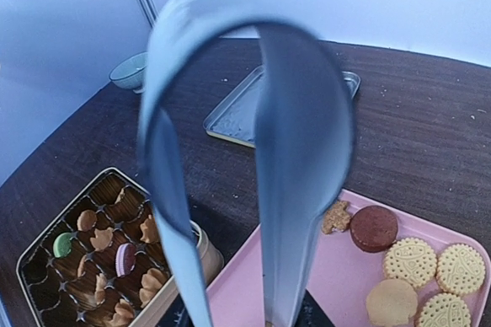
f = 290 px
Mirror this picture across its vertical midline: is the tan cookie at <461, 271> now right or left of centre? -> left
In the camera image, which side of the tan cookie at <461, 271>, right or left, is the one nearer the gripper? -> left
